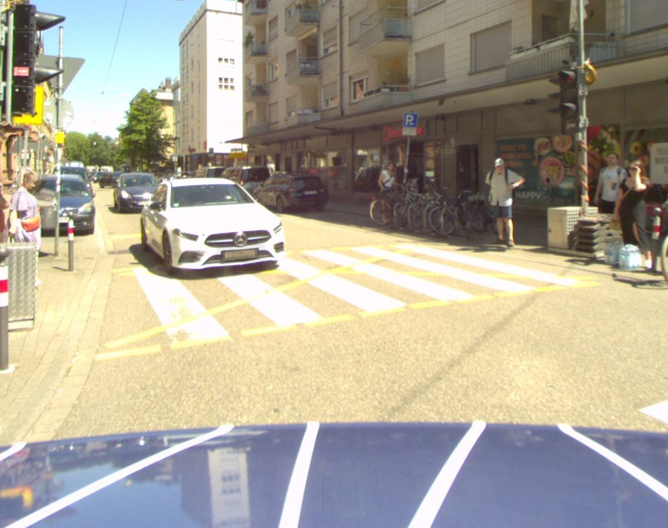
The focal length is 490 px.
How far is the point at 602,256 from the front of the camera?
8.14 meters

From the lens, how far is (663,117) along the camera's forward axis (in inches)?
426

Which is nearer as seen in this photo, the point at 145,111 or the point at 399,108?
the point at 399,108

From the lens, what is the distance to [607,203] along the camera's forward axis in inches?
367

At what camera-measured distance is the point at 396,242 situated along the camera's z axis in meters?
11.9

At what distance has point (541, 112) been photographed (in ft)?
44.4

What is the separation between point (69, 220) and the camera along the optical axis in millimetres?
11298

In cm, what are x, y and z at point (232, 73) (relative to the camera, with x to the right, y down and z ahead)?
(-1058, -1964, 4797)

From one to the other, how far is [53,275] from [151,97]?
6514 cm

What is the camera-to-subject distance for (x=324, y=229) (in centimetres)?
1441

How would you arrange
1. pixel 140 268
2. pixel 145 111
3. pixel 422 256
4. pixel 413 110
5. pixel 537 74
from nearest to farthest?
pixel 140 268 < pixel 422 256 < pixel 537 74 < pixel 413 110 < pixel 145 111

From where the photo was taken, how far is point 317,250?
33.9ft

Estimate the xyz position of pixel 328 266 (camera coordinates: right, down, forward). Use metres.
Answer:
(-0.12, 0.01, 8.77)

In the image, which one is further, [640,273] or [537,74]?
[537,74]

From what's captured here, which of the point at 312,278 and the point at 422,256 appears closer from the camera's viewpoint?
the point at 312,278

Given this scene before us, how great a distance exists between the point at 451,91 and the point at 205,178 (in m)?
16.7

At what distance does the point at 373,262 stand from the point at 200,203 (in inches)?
133

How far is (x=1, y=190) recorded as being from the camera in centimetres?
593

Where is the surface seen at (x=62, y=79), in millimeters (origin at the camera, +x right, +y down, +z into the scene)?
(-4858, -3259, 8124)

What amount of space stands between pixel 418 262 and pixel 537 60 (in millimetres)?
6669

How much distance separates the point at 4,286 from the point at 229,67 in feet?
159

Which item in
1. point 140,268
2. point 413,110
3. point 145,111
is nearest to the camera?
point 140,268

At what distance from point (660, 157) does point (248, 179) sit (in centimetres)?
1641
